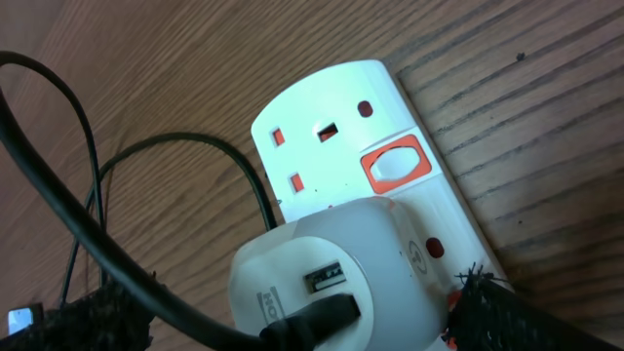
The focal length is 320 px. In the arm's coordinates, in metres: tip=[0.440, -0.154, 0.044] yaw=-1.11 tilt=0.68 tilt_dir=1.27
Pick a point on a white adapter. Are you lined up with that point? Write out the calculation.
White adapter: pixel (322, 268)
Where the gripper would land if lowered vertically: (308, 290)
Offset right in the picture ≈ 0.007 m
Offset up in the picture ≈ 0.008 m
Picture right, in the arm's axes = (cos(yaw), sin(yaw)) = (cos(-1.11), sin(-1.11)) = (0.445, -0.896)
Picture up, in the arm's axes = (-sin(yaw), cos(yaw)) = (0.896, 0.445)
Move = offset right * picture right + offset up * picture up = 0.007 * (0.445, -0.896) + 0.008 * (0.896, 0.445) = (0.010, -0.003) m
Goal = tip + move = (0.440, -0.154) + (0.010, -0.003) = (0.450, -0.157) m
Distance to move = sqrt(0.010^2 + (-0.003)^2) = 0.010 m
Lined up (within 0.02 m)? 0.010 < 0.02, so yes
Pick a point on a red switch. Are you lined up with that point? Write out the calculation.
Red switch: pixel (455, 298)
Where the gripper would land if lowered vertically: (308, 290)
Offset right in the picture ≈ 0.038 m
Offset up in the picture ≈ -0.005 m
Picture right, in the arm's axes = (cos(yaw), sin(yaw)) = (cos(-1.11), sin(-1.11)) = (0.445, -0.896)
Picture up, in the arm's axes = (-sin(yaw), cos(yaw)) = (0.896, 0.445)
Move = offset right * picture right + offset up * picture up = 0.038 * (0.445, -0.896) + (-0.005) * (0.896, 0.445) = (0.012, -0.036) m
Goal = tip + move = (0.440, -0.154) + (0.012, -0.036) = (0.452, -0.190) m
Distance to move = sqrt(0.012^2 + (-0.036)^2) = 0.038 m
Lined up (within 0.02 m)? 0.038 >= 0.02, so no
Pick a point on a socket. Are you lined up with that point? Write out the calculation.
Socket: pixel (335, 116)
Where the gripper would land if lowered vertically: (308, 290)
Offset right in the picture ≈ -0.006 m (as if seen from straight overhead; perspective puts the point's pixel right of the landing spot)
Offset up in the picture ≈ 0.058 m
Picture right, in the arm's axes = (cos(yaw), sin(yaw)) = (cos(-1.11), sin(-1.11)) = (0.445, -0.896)
Picture up, in the arm's axes = (-sin(yaw), cos(yaw)) = (0.896, 0.445)
Move = offset right * picture right + offset up * picture up = -0.006 * (0.445, -0.896) + 0.058 * (0.896, 0.445) = (0.049, 0.031) m
Goal = tip + move = (0.440, -0.154) + (0.049, 0.031) = (0.489, -0.123) m
Distance to move = sqrt(0.049^2 + 0.031^2) = 0.058 m
Lined up (within 0.02 m)? 0.058 >= 0.02, so no
